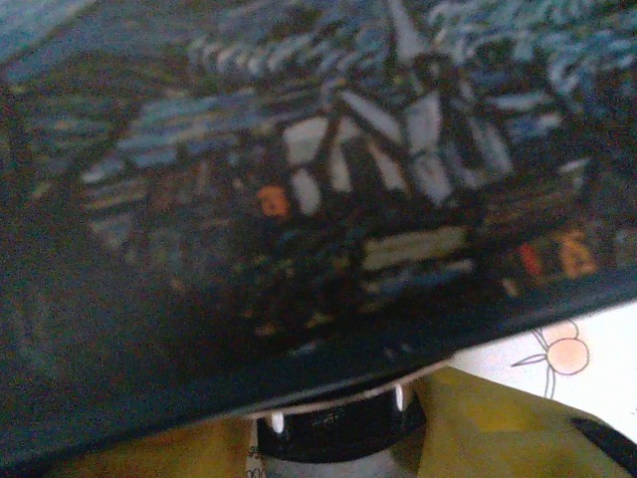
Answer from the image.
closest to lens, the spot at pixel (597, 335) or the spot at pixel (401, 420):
the spot at pixel (401, 420)
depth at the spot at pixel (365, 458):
2.4 inches
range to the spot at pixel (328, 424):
2.4 inches
